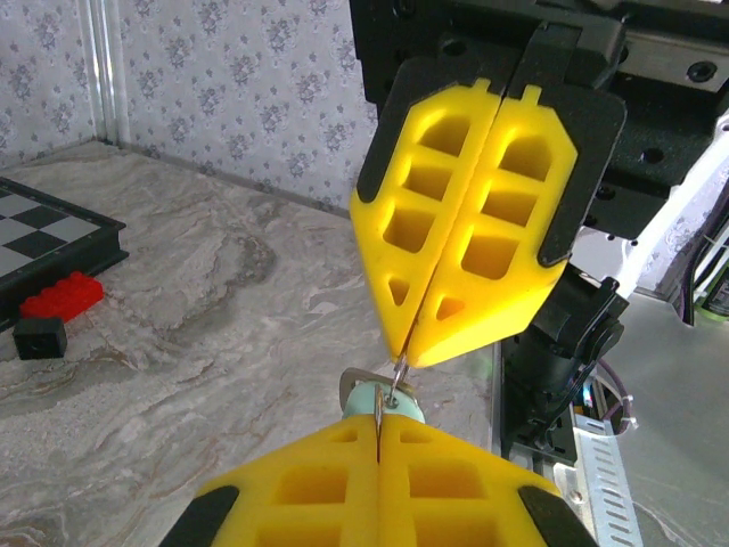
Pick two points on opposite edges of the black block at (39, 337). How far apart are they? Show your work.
Real size ≈ 3.6 cm
Edges: (39, 318), (39, 359)
Size in the image = 359 - 318 = 41 px
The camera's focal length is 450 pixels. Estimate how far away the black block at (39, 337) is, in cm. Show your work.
Depth = focal length * real size / size in the image = 450 * 3.6 / 41 = 39.5 cm
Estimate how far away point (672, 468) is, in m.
0.431
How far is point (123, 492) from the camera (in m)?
0.309
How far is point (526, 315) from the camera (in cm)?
10.4
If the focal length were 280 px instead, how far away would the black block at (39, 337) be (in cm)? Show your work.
Depth = focal length * real size / size in the image = 280 * 3.6 / 41 = 24.6 cm
